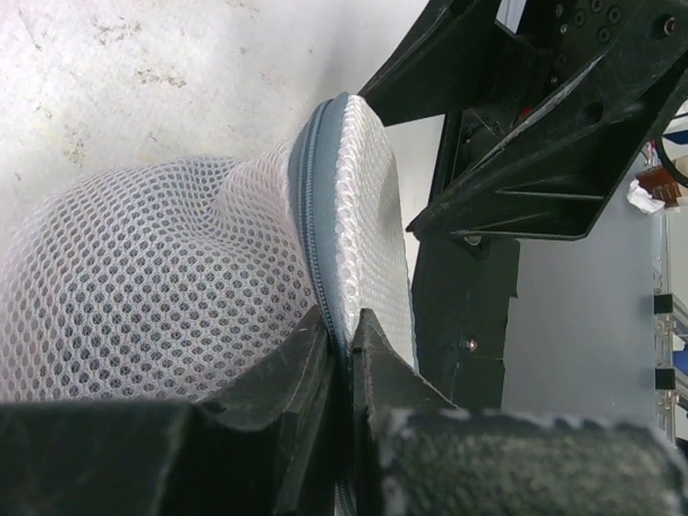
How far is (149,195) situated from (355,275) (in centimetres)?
7.7

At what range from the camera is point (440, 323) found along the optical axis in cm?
41.6

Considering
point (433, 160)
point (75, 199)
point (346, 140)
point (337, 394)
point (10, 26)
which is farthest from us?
point (433, 160)

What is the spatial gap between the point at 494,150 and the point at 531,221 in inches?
1.72

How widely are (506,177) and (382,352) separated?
0.380 ft

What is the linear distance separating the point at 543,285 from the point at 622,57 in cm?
40.9

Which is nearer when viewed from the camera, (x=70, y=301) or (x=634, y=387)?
(x=70, y=301)

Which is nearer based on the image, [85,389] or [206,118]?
[85,389]

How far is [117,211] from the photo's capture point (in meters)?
0.152

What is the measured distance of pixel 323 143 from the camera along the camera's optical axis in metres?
0.137

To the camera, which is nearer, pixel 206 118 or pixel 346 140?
pixel 346 140

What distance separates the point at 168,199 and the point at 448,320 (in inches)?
12.39

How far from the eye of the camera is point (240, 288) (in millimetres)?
132

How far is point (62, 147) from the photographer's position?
25.5 centimetres

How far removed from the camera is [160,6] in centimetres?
30.2

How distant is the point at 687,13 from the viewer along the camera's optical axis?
147 millimetres

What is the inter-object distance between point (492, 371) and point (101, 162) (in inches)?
14.18

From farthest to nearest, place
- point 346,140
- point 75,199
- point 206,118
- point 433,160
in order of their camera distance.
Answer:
point 433,160, point 206,118, point 75,199, point 346,140

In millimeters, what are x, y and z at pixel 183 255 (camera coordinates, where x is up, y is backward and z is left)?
(1, -139, 45)

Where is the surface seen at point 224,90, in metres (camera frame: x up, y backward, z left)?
(0.109, -0.321, 0.077)

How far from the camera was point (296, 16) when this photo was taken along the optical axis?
0.371 m

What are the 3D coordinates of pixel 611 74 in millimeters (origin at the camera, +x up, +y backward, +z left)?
(64, -167, -94)

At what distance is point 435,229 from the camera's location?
0.203 metres
